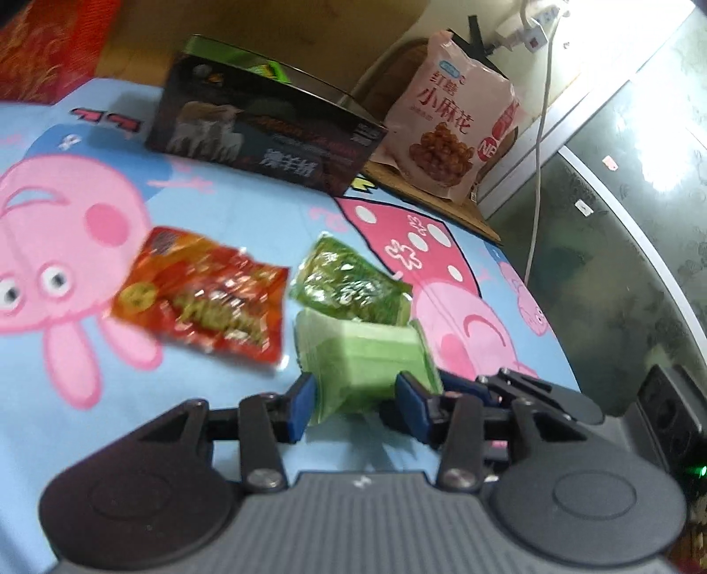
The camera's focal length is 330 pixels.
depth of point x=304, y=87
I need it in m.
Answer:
About 0.31 m.
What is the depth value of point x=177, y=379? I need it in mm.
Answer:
Roughly 126 mm from the viewpoint.
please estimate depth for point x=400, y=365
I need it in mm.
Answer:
Looks like 164 mm.
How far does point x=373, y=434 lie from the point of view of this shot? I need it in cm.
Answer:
That's 17 cm.
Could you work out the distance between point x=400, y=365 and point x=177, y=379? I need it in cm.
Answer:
Somewhere around 11 cm.
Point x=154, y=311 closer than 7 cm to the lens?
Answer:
No.
